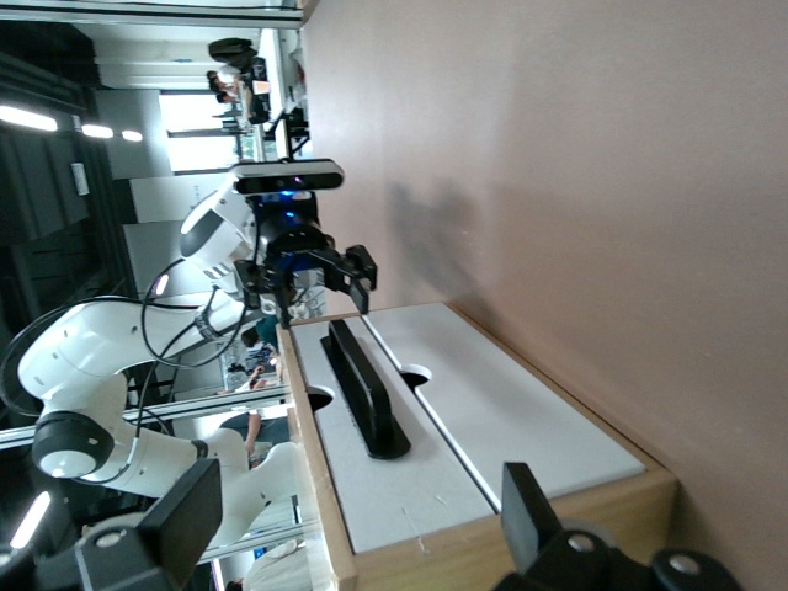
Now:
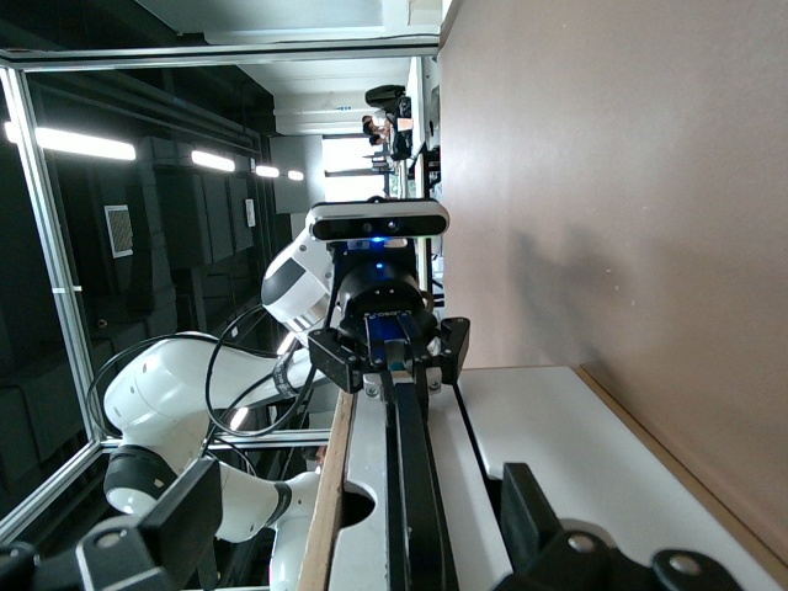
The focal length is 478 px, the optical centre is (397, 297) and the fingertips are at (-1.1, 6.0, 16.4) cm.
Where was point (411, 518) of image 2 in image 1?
[369, 383]
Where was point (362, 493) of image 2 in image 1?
[321, 392]
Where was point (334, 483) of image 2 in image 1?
[301, 387]
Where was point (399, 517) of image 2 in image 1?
[359, 387]
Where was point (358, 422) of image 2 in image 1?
[303, 351]
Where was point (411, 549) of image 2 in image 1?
[373, 399]
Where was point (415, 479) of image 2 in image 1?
[364, 367]
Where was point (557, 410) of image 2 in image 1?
[437, 329]
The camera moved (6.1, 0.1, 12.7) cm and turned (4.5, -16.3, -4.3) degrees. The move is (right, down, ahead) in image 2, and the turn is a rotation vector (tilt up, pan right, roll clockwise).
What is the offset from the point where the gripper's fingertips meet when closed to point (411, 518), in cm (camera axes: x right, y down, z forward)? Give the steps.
Same point in image 1: (369, 383)
Lens distortion: small
With the camera's turn undone = (369, 383) rotated by (-4.5, 16.3, 4.3) degrees = (499, 428)
Shift in y = 428 - 518 = -90 px
Pixels from centre = 428 - 297 = 131 px
Depth = (focal length * move down - pixels from centre * move ahead) / shift = (478 * 0.1 - 131 * 12.7) / (-90) = (47.8 - 1663.7) / (-90) = -1615.9 / (-90) = 18.0 cm
Right of the camera = (x - centre x) * depth / focal length = (411 - 397) * 18.0 / 478 = 0.5 cm
Down from the camera = (y - centre y) * depth / focal length = (518 - 297) * 18.0 / 478 = 8.3 cm
From the fingertips = (right, down, depth) - fingertips = (0.5, 8.3, 18.0) - (-1.1, 6.0, 16.4) = (1.6, 2.3, 1.6) cm
Between the fingers? no
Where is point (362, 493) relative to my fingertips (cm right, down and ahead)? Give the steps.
Same point in image 1: (321, 392)
Lens distortion: small
With the camera's turn undone = (321, 392) rotated by (-4.5, 16.3, 4.3) degrees = (449, 430)
Shift in x = 449 - 362 = 87 px
Pixels from centre = 449 - 397 = 52 px
Depth = (focal length * move right - pixels from centre * move ahead) / shift = (478 * 6.1 - 52 * 12.7) / 87 = (2915.8 - 660.4) / 87 = 2255.4 / 87 = 25.9 cm
Right of the camera = (x - centre x) * depth / focal length = (362 - 397) * 25.9 / 478 = -1.9 cm
Down from the camera = (y - centre y) * depth / focal length = (493 - 297) * 25.9 / 478 = 10.6 cm
From the fingertips = (right, down, depth) - fingertips = (-1.9, 10.6, 25.9) - (-1.1, 6.0, 16.4) = (-0.8, 4.6, 9.5) cm
Between the fingers? no
